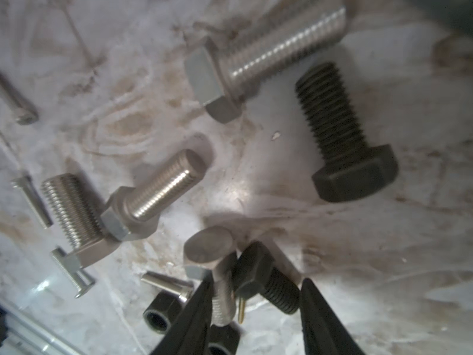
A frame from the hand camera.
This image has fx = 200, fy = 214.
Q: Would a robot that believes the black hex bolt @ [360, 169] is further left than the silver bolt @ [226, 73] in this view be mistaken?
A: Yes.
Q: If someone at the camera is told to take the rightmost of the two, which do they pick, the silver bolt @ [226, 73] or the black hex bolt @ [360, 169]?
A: The black hex bolt.
